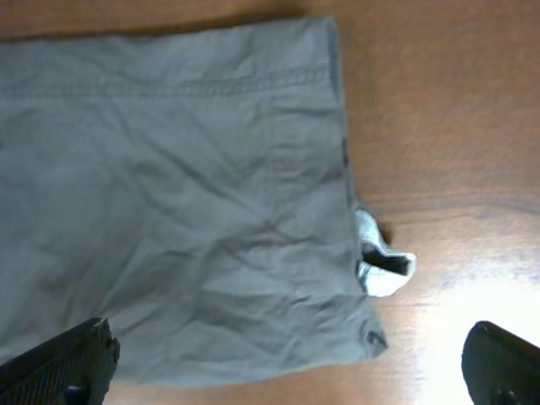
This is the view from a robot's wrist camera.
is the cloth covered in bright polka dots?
no, the cloth is plain with no dots on it.
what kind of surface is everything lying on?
a brown wooden surface
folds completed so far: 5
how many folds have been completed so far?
5 folds
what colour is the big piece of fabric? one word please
grey
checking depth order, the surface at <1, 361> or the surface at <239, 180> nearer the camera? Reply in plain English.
The surface at <239, 180> is nearer the lens.
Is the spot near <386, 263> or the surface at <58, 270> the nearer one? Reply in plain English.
The spot near <386, 263> is closest.
